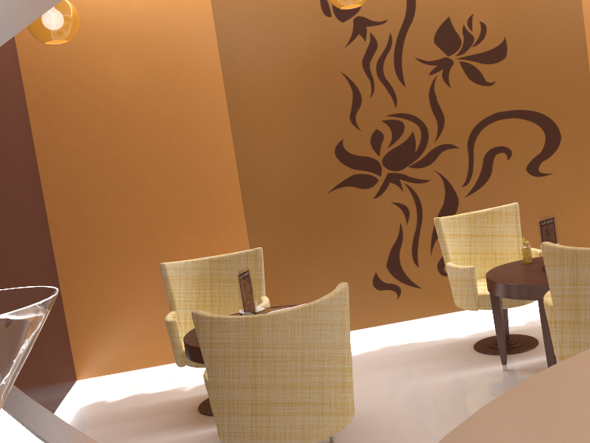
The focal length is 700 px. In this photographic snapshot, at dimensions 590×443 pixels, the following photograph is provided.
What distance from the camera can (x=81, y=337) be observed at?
573 centimetres

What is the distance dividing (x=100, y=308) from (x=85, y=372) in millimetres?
532

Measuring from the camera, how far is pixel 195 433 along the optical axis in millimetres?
4477

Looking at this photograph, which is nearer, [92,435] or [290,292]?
[92,435]

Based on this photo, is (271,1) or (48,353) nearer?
(48,353)

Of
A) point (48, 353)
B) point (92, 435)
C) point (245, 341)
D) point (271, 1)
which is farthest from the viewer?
point (271, 1)

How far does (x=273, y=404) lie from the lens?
3102 mm

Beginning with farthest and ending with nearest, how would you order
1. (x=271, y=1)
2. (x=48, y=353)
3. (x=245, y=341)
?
(x=271, y=1) → (x=48, y=353) → (x=245, y=341)

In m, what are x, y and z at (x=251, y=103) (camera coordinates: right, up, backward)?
(-0.35, 0.95, -5.67)

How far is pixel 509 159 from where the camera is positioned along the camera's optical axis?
232 inches

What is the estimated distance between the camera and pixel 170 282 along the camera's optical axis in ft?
16.4

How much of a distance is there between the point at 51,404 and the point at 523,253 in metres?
3.41

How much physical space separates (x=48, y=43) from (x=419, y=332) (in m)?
3.60

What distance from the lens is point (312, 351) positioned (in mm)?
3105

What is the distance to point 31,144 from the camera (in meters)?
5.49

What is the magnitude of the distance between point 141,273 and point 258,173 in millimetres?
1232

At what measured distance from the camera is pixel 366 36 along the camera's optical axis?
5698mm

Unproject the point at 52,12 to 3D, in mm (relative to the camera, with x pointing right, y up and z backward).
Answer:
(-1394, 1206, -4109)

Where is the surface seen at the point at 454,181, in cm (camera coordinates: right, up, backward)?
(135, 33, -586)

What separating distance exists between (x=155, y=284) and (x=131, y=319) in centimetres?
35

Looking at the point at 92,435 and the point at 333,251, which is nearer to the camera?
the point at 92,435

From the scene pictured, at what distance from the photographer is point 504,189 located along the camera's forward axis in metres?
5.91

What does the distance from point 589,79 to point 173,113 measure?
11.6ft
